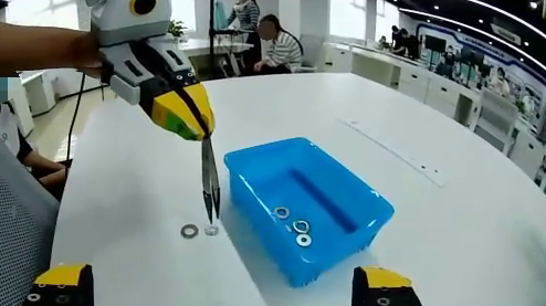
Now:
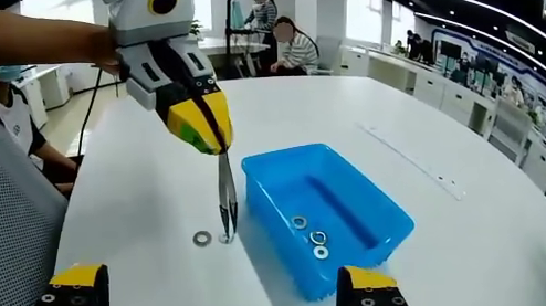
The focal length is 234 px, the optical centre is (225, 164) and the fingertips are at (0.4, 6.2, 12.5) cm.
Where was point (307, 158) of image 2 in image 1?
[289, 152]
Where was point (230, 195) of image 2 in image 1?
[213, 182]
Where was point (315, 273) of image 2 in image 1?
[299, 259]
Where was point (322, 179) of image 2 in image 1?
[304, 171]
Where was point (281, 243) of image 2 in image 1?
[265, 233]
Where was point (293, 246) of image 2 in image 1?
[277, 236]
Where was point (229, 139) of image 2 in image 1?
[211, 125]
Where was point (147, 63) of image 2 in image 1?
[129, 61]
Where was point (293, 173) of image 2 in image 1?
[275, 167]
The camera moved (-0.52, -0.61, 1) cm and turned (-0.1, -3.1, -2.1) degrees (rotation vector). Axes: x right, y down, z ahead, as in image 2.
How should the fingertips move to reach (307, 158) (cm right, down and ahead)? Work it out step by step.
In image 1: (289, 152)
Lens distortion: small
Without the rotation = (289, 152) rotated by (0.1, 3.1, 2.1) degrees = (303, 154)
Shift in x = 303 - 307 = -4 px, too small to triangulate
Depth: about 29.2 cm
Right of the camera: about 10.7 cm
Down from the camera: about -0.8 cm
From the fingertips = (right, down, depth) - fingertips = (10.7, -0.8, 29.2) - (0.4, 6.2, 12.5) = (10.3, -7.0, 16.7) cm
Between the fingers? no
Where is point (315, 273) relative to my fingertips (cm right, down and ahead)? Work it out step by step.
In image 1: (299, 259)
Lens distortion: too large to triangulate
Depth: about 14.7 cm
Right of the camera: about 6.5 cm
Down from the camera: about 7.8 cm
From the fingertips = (right, down, depth) - fingertips = (6.5, 7.8, 14.7) - (0.4, 6.2, 12.5) = (6.1, 1.6, 2.2) cm
Between the fingers? no
